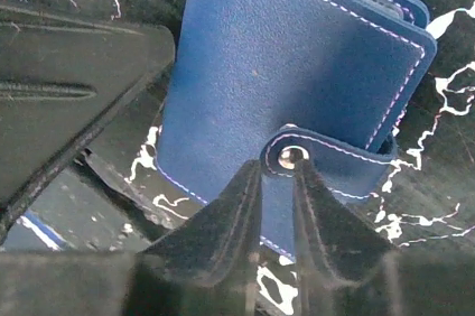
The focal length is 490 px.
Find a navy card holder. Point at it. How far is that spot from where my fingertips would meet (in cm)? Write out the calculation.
Where the fingertips would meet: pixel (256, 163), depth ≈ 14.9 cm
Navy card holder: pixel (306, 55), depth ≈ 14.0 cm
Forward = object depth - fingertip depth = 14.0 - 14.9 = -0.9 cm
Right of the fingertips ≈ 1.5 cm
Down from the fingertips ≈ -3.2 cm
Total distance = sqrt(forward^2 + right^2 + down^2) = sqrt((-0.9)^2 + 1.5^2 + (-3.2)^2) = 3.6 cm
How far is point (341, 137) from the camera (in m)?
0.149
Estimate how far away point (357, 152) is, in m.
0.149
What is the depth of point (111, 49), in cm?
15.4
